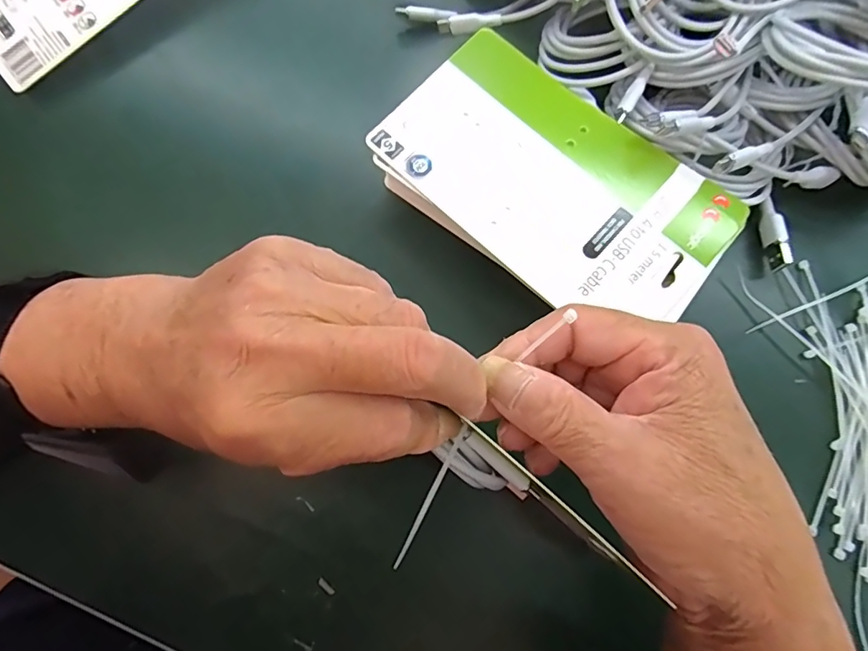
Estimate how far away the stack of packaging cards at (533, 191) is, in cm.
27.5
